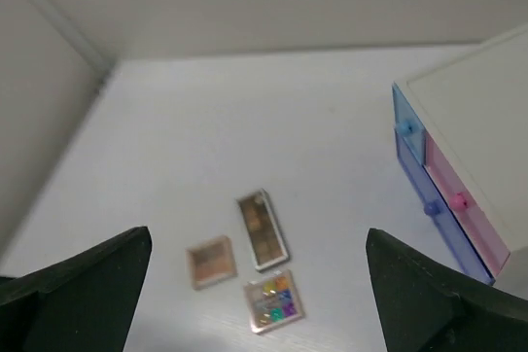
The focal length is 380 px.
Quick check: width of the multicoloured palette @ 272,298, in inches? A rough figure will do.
3

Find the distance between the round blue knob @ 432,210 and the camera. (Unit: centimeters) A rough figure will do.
48

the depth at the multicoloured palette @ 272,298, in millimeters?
526

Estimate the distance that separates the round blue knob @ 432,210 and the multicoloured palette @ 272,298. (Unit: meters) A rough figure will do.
0.24

